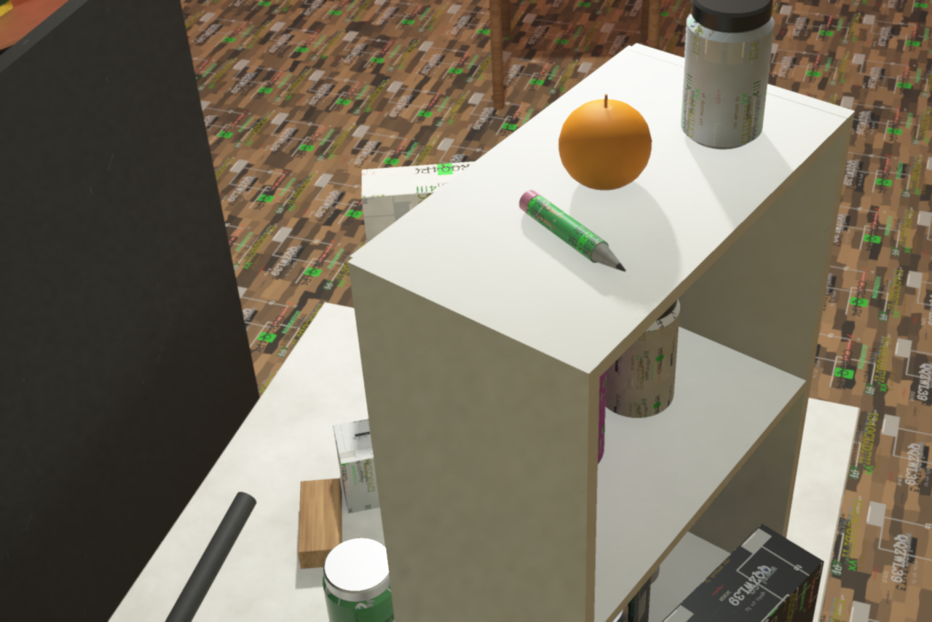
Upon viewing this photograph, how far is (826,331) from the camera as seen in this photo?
2650 mm

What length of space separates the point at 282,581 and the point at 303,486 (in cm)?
11.2

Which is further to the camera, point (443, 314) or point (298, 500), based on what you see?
point (298, 500)

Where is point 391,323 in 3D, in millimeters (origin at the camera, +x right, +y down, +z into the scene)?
(-50, 8, 901)

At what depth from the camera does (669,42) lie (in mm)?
3583

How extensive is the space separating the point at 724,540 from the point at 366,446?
0.385 meters

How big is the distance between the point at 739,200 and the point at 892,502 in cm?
153.0

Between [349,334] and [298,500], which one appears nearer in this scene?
[298,500]

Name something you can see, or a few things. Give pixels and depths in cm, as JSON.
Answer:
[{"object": "jar", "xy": [357, 583], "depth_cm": 118.6}, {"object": "block", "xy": [319, 521], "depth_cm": 141.1}]

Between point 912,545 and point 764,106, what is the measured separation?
1.465 meters

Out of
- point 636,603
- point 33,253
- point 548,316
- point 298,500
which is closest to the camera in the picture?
point 548,316

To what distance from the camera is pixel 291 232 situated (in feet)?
9.824

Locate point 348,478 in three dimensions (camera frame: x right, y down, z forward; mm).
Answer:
(-125, 178, 1418)

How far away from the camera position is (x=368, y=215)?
144.9 cm

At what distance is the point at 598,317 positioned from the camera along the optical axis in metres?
0.838

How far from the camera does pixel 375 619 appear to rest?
1.203 meters

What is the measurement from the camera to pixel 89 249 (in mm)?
1445

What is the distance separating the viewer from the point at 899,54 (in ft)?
11.397
